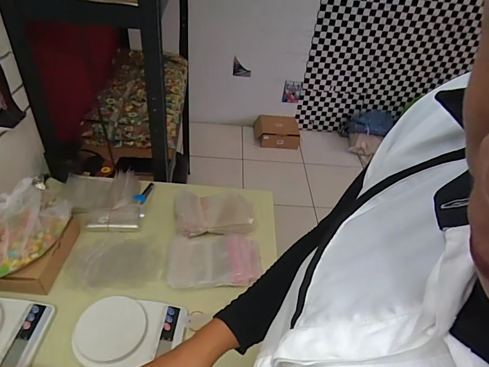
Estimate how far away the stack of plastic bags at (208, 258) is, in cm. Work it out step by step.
Endpoints: (167, 262), (261, 260)
Actual size: about 19.9 cm
Size in the image = sqrt((261 - 167)^2 + (262 - 260)^2) = 94 px
Focal length: about 350 px
Distance = focal length * actual size / size in the image = 350 * 19.9 / 94 = 74.1 cm
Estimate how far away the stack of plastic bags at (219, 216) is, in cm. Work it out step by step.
Endpoints: (174, 213), (253, 213)
Actual size: about 18.9 cm
Size in the image = 253 - 174 = 79 px
Distance = focal length * actual size / size in the image = 350 * 18.9 / 79 = 83.7 cm
